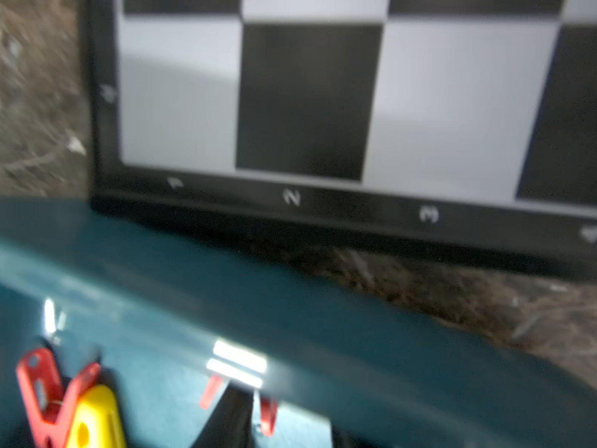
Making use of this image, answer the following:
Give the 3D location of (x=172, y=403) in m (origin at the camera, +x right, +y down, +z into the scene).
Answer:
(-0.058, 0.077, 0.110)

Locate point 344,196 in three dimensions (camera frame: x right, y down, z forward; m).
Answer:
(0.011, -0.006, 0.061)

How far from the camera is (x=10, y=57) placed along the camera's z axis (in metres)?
0.100

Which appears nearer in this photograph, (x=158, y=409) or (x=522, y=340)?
(x=522, y=340)

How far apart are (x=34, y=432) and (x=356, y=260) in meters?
0.163

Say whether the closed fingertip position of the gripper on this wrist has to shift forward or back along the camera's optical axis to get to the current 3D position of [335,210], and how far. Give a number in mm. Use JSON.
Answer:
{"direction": "back", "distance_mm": 32}

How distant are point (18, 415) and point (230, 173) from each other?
0.158 meters

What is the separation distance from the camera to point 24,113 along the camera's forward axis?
103 mm

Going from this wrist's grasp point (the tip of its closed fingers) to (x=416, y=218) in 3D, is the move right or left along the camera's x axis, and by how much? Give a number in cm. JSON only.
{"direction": "right", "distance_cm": 3.1}

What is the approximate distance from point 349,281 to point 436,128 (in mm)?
55

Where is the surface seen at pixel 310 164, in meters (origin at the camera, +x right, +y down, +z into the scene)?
(0.003, -0.013, 0.061)

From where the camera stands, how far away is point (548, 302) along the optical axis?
0.085 meters

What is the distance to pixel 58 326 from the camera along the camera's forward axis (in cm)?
11.3

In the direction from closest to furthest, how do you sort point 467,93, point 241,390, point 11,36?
point 467,93
point 241,390
point 11,36

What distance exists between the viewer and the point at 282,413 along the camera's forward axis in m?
0.102

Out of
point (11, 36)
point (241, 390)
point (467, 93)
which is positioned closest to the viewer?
point (467, 93)

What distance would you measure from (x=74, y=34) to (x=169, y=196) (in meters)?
0.084

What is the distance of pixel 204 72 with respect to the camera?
6.1 cm

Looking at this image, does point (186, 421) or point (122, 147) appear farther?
point (186, 421)

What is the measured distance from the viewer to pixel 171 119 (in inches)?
2.51

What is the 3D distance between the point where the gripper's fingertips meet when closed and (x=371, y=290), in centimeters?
4.3

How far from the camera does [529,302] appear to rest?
8.6 cm

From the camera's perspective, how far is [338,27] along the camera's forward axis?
0.182ft

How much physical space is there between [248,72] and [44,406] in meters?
0.161

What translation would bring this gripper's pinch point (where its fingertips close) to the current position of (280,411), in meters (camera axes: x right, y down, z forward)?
(-0.003, 0.020, 0.009)

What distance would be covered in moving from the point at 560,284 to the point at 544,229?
45mm
